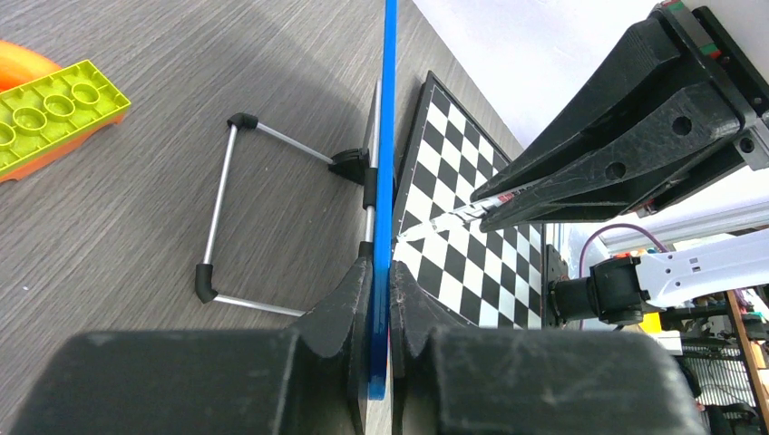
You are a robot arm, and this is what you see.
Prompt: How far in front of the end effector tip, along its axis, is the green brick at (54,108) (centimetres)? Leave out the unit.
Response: 10.1

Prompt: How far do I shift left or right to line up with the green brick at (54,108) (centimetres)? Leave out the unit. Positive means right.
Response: -17.8

